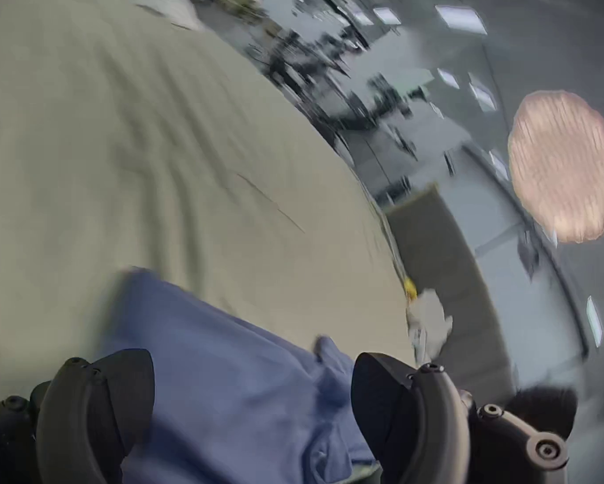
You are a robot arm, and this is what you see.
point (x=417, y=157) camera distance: 113.9 inches
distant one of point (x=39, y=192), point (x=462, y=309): Point (x=462, y=309)
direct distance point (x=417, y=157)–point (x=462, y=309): 99.0 inches
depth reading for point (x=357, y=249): 25.8 inches
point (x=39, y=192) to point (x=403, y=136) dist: 154.9 inches
